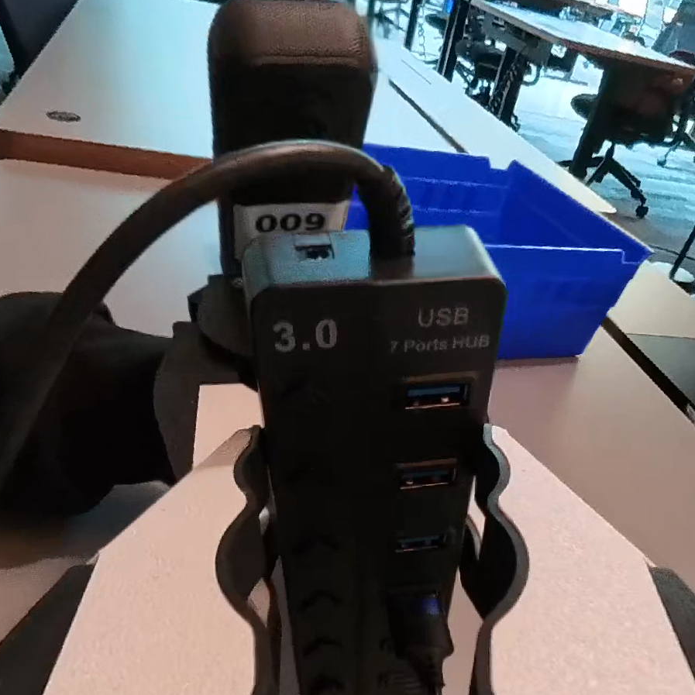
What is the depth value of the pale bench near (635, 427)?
483 millimetres.
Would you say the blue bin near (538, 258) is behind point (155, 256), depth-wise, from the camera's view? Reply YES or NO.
NO.
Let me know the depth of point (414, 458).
131 millimetres.
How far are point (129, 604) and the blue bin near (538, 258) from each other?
439 millimetres.
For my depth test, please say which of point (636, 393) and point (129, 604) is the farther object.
Point (636, 393).
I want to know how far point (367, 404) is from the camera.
124 millimetres.
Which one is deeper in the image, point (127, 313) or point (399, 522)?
Point (127, 313).
